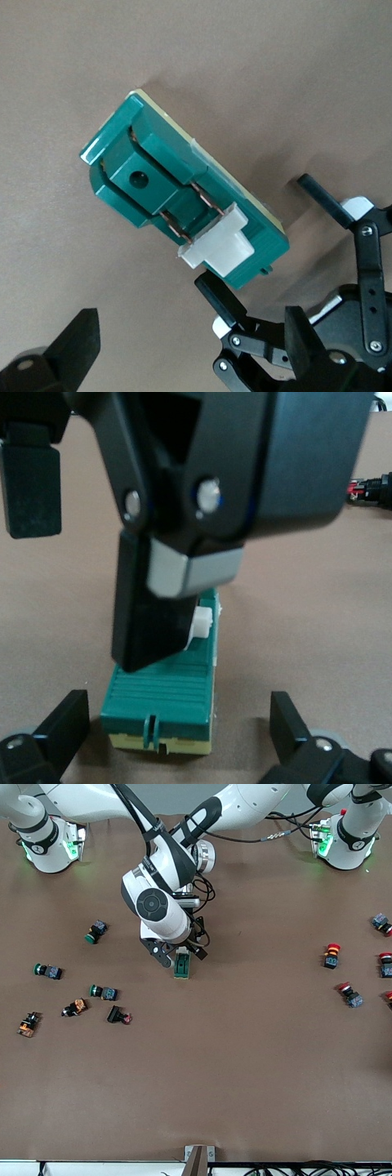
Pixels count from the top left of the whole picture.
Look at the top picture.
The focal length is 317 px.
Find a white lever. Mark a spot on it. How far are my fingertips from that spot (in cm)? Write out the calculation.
Where the fingertips would meet: at (192, 312), depth: about 16.4 cm
White lever: at (220, 246), depth: about 15.5 cm
Forward = object depth - fingertip depth = 15.5 - 16.4 = -0.9 cm
Right of the fingertips: about 1.4 cm
Down from the fingertips: about -3.6 cm
Straight-line distance = sqrt(forward^2 + right^2 + down^2) = sqrt((-0.9)^2 + 1.4^2 + (-3.6)^2) = 4.0 cm
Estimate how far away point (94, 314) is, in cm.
14.5
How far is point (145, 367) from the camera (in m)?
0.252
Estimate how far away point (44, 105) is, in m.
0.170
